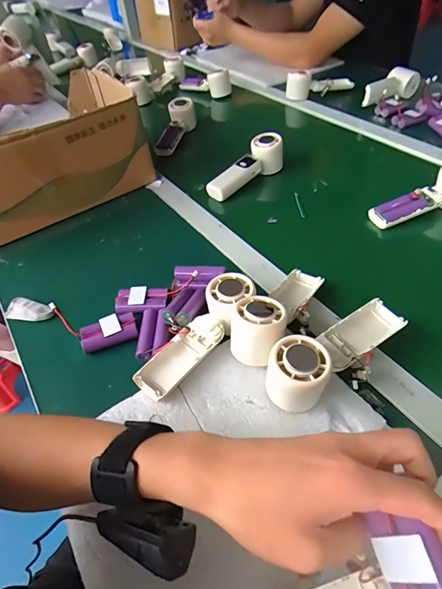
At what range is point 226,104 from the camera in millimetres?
992

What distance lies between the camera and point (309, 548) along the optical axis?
18.8 cm

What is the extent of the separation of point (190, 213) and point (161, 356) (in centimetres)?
30.6

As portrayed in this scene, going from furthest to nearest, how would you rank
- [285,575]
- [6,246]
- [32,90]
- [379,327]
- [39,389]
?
[32,90]
[6,246]
[39,389]
[379,327]
[285,575]

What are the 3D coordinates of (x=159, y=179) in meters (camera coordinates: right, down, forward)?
(-0.116, -0.216, 0.697)

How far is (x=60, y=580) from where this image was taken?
463mm

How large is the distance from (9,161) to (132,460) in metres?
0.47

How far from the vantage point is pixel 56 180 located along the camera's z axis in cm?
57.6

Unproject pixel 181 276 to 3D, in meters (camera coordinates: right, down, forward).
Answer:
(-0.051, -0.023, 0.481)

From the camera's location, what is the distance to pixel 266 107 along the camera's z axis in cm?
94.7

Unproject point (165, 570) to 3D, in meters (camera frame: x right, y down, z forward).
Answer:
(-0.035, 0.175, 0.235)

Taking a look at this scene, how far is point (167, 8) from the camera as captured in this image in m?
1.22

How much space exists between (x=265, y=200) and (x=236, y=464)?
1.943 feet

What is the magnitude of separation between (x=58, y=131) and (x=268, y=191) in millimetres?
377

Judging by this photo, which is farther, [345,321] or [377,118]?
[377,118]

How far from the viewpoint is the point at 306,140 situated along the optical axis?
0.96 metres

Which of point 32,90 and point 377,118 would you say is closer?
point 377,118

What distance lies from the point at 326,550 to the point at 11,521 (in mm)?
455

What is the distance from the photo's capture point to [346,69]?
106.1 centimetres

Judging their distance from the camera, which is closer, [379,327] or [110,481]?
[110,481]

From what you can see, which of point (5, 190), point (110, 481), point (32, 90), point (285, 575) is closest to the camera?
point (110, 481)

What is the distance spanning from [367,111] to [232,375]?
0.73m

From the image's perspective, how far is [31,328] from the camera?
1.560 feet
